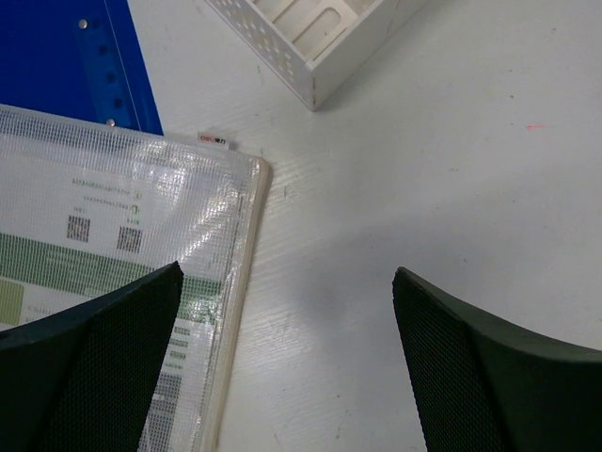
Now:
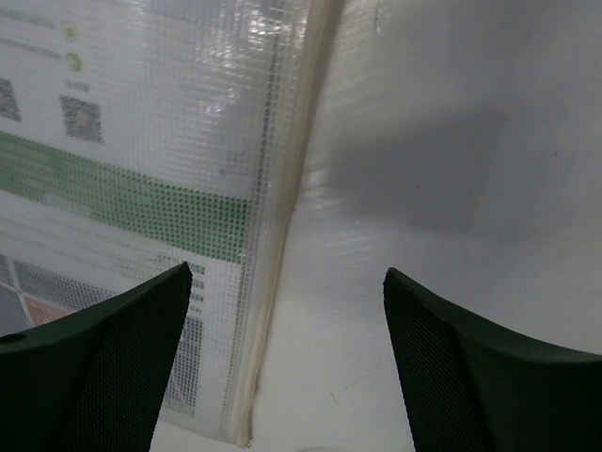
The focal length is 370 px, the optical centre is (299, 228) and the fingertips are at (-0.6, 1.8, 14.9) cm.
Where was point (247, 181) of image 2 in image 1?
[222, 272]
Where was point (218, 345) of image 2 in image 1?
[191, 398]
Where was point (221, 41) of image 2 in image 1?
[217, 200]
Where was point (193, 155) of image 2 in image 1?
[193, 255]
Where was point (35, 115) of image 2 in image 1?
[99, 238]
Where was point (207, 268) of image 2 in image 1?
[191, 330]
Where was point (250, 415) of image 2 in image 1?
out of view
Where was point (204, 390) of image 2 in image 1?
[175, 445]
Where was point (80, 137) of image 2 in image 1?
[125, 249]
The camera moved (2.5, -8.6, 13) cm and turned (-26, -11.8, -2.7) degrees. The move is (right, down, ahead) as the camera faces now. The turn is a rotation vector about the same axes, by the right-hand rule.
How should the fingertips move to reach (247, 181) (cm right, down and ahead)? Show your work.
Match in image 1: (222, 272)
Lens distortion: small
Without the rotation = (222, 272) rotated by (26, 11.8, 2.7) degrees = (301, 97)
Disparity in y = 97 - 181 = -84 px
Pixels from centre = 97 - 228 = -131 px
Depth = (focal length × move down - pixels from centre × move ahead) / disparity = (370 × (-8.6) - (-131) × 13) / (-84) = (-3182 - (-1703)) / (-84) = -1479 / (-84) = 17.6 cm
Right of the camera = (x - centre x) × depth / focal length = (247 - 299) × 17.6 / 370 = -2.5 cm
Down from the camera = (y - centre y) × depth / focal length = (181 - 228) × 17.6 / 370 = -2.2 cm
From the fingertips = (right, down, depth) - fingertips = (-2.5, -2.2, 17.6) - (-0.6, 1.8, 14.9) = (-1.9, -4.0, 2.7) cm
Is that point where the fingertips would close? no
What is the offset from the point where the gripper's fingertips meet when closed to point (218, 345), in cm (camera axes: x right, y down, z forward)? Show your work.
Match in image 1: (191, 398)
Lens distortion: small
Without the rotation = (191, 398) rotated by (26, 11.8, 2.7) degrees = (274, 214)
Disparity in y = 214 - 345 = -131 px
Pixels from centre = 214 - 228 = -14 px
Depth = (focal length × move down - pixels from centre × move ahead) / disparity = (370 × (-8.6) - (-14) × 13) / (-131) = (-3182 - (-182)) / (-131) = -3000 / (-131) = 22.9 cm
Right of the camera = (x - centre x) × depth / focal length = (218 - 299) × 22.9 / 370 = -5.0 cm
Down from the camera = (y - centre y) × depth / focal length = (345 - 228) × 22.9 / 370 = 7.2 cm
From the fingertips = (right, down, depth) - fingertips = (-5.0, 7.2, 22.9) - (-0.6, 1.8, 14.9) = (-4.4, 5.4, 8.0) cm
Is that point where the fingertips would close? no
